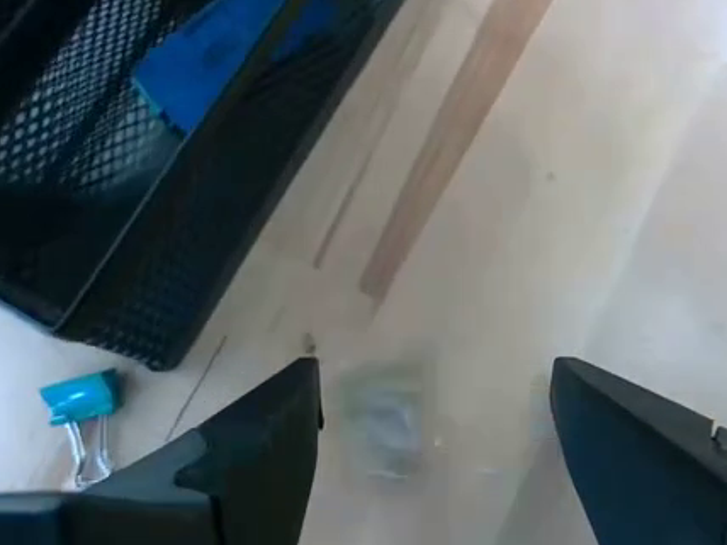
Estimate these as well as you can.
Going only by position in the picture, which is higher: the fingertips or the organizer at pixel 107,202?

The organizer at pixel 107,202.

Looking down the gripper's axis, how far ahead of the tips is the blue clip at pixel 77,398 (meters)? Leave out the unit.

0.011

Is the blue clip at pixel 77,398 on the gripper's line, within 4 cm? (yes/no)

No.

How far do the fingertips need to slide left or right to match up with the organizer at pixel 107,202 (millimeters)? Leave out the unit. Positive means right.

-84

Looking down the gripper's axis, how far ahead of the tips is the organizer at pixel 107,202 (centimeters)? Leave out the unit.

4.2

